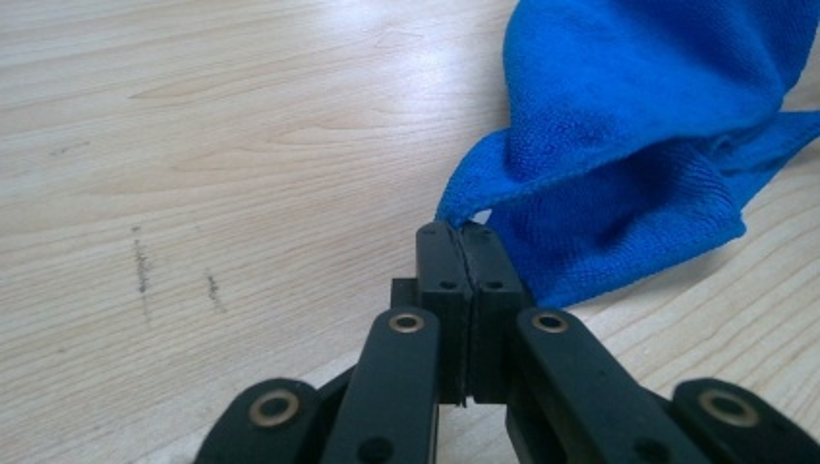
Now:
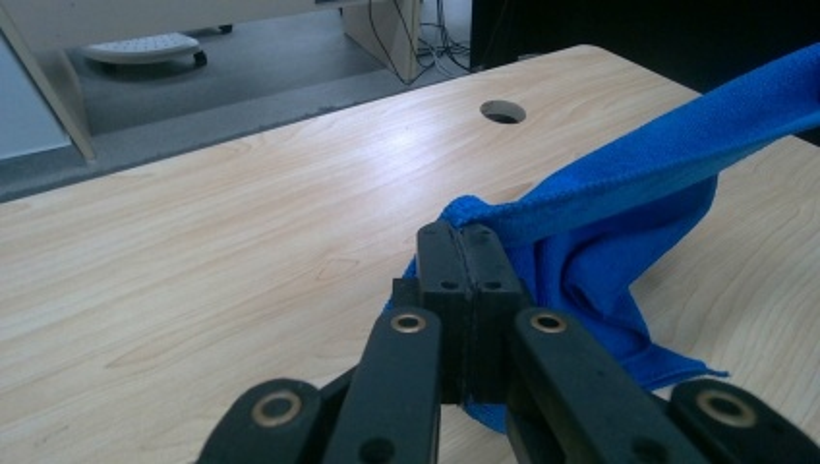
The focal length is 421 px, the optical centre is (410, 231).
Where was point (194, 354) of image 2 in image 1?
[233, 96]
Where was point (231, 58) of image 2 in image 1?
out of view
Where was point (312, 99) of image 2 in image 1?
out of view
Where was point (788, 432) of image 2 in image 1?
on the gripper
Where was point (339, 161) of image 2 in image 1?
out of view
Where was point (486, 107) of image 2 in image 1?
out of view
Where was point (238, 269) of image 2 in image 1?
[283, 31]
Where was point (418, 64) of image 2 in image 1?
out of view
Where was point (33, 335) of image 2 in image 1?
[46, 63]
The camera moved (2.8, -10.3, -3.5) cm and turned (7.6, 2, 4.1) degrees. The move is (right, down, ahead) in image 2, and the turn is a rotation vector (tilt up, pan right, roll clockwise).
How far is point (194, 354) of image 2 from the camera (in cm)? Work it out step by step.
Match in image 1: (233, 96)
Lens distortion: small
With the camera's turn undone = (233, 96) rotated by (-7.6, -2, -4.1) degrees = (214, 167)
Disparity in y = 167 - 354 = -187 px
Pixels from centre = 167 - 231 = -64 px
Depth = (focal length * move down - pixels from centre * move ahead) / disparity = (421 * (-10.3) - (-64) * (-3.5)) / (-187) = (-4336.3 - 224) / (-187) = -4560.3 / (-187) = 24.4 cm
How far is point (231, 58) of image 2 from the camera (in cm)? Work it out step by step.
Match in image 1: out of view, so can't triangulate
Estimated depth: about 174.3 cm
